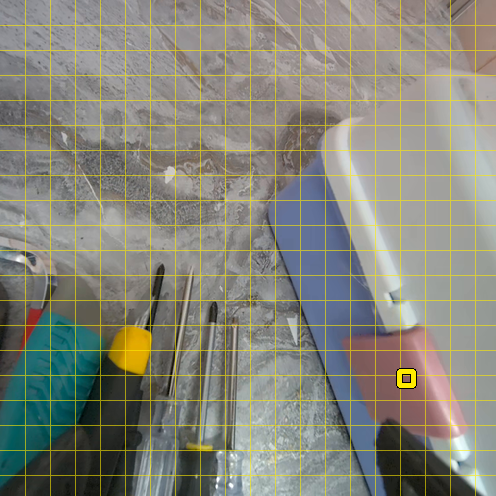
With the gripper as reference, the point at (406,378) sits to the right.
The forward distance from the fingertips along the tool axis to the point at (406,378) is 0.047 meters.
